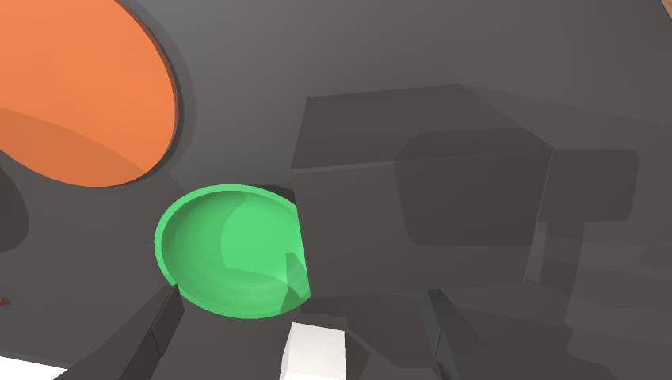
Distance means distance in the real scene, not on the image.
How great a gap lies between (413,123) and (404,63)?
4.7cm

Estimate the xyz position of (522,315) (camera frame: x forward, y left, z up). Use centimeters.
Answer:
(21.1, -11.0, -7.4)

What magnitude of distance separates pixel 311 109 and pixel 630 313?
0.225m

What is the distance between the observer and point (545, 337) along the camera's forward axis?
0.220 metres

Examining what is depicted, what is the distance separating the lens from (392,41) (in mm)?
138

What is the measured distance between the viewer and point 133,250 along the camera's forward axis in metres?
0.185

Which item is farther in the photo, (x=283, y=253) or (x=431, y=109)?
(x=283, y=253)

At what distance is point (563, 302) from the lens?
206mm

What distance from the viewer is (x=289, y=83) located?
0.477 feet

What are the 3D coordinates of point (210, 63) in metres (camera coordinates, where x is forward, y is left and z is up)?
(0.141, 0.050, 0.050)

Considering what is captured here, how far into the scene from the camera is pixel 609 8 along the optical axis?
13.4 cm

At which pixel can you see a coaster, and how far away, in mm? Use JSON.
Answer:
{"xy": [83, 91], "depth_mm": 142}

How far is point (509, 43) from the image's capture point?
13.9 centimetres

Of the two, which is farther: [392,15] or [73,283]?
[73,283]

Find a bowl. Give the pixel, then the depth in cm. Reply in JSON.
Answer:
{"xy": [234, 251], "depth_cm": 18.1}

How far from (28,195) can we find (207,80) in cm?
10.7

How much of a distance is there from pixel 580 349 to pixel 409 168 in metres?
0.224

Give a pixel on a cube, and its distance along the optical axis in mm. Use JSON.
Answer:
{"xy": [314, 354], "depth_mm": 196}

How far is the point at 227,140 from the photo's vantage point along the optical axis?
157mm

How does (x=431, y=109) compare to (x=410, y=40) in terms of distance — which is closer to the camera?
(x=431, y=109)
